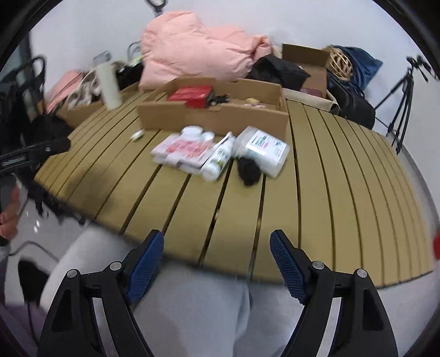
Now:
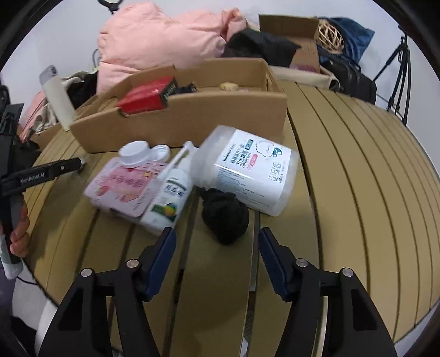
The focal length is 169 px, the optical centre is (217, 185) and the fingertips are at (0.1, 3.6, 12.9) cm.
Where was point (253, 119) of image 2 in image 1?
[268, 125]
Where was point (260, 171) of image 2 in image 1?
[269, 151]
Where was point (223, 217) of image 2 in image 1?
[247, 169]
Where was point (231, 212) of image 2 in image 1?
[252, 167]
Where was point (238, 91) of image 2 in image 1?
[259, 106]
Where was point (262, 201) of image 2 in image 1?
[268, 165]
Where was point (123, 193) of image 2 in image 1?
[188, 153]
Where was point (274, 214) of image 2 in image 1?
[274, 175]
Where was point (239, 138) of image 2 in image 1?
[259, 134]
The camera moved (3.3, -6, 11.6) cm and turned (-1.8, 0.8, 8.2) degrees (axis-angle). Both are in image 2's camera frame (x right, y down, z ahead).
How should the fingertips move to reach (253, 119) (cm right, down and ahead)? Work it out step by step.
In image 1: (268, 125)
Lens distortion: small
With the camera's turn undone = (268, 125) rotated by (1.8, -0.8, -8.2) degrees = (257, 113)
Parallax in y = 113 - 119 = -6 px, too small to triangulate
Depth by eye ~ 16.0 cm
Right of the camera ~ 3.7 cm
Down from the camera ~ -6.7 cm
From the fingertips = (right, down, depth) - fingertips = (3.7, -6.7, 16.0) - (0.1, 3.6, 12.9) = (3.6, -10.3, 3.1) cm
Between the fingers? no
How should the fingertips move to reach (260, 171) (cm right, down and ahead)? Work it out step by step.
In image 1: (269, 151)
Lens distortion: too large to triangulate
Depth by eye ~ 12.2 cm
Right of the camera = (x - centre x) * depth / focal length = (260 - 217) * 12.2 / 169 = 3.1 cm
Down from the camera = (y - centre y) * depth / focal length = (171 - 185) * 12.2 / 169 = -1.0 cm
From the fingertips = (right, down, depth) - fingertips = (3.1, -1.0, 12.2) - (0.1, 3.6, 12.9) = (3.0, -4.6, -0.7) cm
Between the fingers? no
